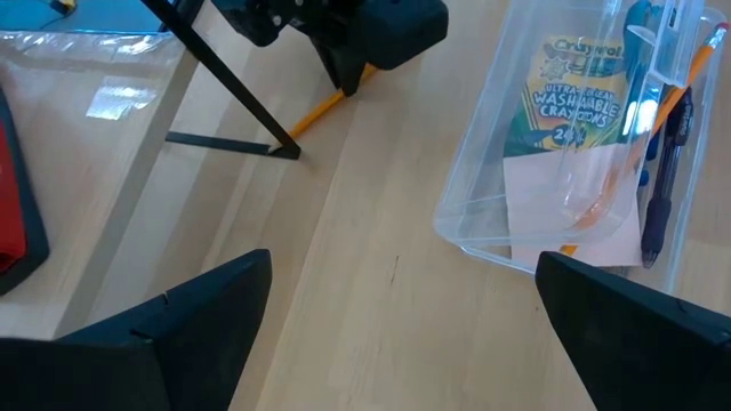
From this vantage point, how far off is the dark pen at (x=663, y=171)?
[A] 114 mm
[B] 54 mm
[C] 25 mm
[D] 243 mm
-> D
Work out how far the crayon box at (x=581, y=89) is from the camera's viewpoint.
[A] 261 mm
[B] 635 mm
[C] 407 mm
-> A
How far does the camera sit from the surface at (x=581, y=32)?
[A] 567 mm
[B] 310 mm
[C] 170 mm
-> B
Work out how far the crayon box at (x=581, y=89) is from the dark pen at (x=663, y=171).
[A] 77 mm
[B] 112 mm
-> A
Could you check which is nearer to the camera, the surface at (x=7, y=170) or the surface at (x=644, y=281)?
[A] the surface at (x=7, y=170)
[B] the surface at (x=644, y=281)
-> A
Estimate the camera's range to the surface at (x=693, y=323).
[A] 34 mm
[B] 66 mm
[C] 127 mm
-> B
